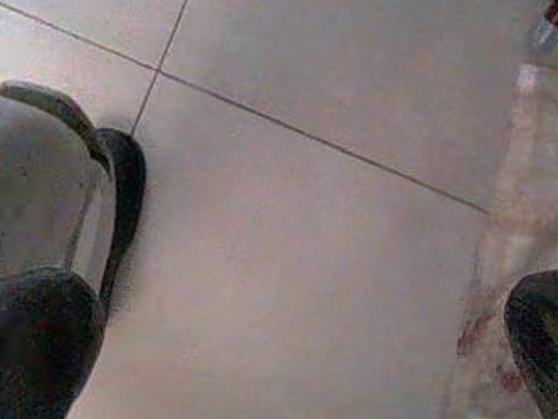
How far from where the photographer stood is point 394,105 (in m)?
0.604

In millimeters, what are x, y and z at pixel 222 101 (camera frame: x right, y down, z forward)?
(-50, -94, 590)

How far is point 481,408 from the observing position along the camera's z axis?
638 millimetres

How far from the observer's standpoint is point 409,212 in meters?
0.614

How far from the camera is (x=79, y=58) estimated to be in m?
0.576

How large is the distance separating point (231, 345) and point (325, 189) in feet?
0.540

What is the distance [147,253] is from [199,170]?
8.6 centimetres

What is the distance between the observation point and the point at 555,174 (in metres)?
0.626

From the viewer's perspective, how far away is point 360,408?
626mm

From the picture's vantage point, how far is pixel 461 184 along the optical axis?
2.026 feet

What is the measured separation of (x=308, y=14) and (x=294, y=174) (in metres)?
0.139

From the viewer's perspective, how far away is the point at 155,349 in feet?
1.974

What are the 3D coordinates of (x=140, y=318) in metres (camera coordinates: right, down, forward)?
(-0.125, 0.097, 0.599)

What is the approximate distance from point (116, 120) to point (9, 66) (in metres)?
0.101

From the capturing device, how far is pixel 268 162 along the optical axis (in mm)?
597

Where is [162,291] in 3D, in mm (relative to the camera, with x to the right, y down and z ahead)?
(-105, 73, 598)

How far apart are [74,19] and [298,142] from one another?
0.716 feet

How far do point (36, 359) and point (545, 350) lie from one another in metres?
0.067
